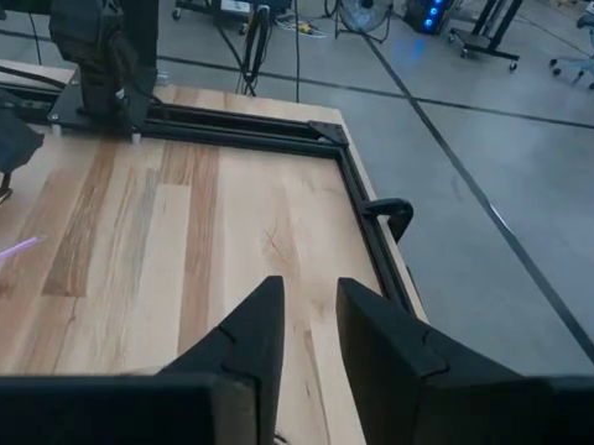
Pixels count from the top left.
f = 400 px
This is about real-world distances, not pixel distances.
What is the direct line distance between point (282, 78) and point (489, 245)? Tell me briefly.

Best guess: 6.1 feet.

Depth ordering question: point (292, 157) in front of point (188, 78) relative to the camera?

Yes

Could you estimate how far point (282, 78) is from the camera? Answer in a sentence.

The depth is 9.9 feet.

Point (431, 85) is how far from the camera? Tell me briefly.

11.8 feet.

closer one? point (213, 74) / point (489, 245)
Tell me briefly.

Going with point (489, 245).

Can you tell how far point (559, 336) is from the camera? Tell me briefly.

5.6 feet.

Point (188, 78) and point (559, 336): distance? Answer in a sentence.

The distance is about 8.3 feet.

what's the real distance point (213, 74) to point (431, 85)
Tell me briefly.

approx 6.4 feet

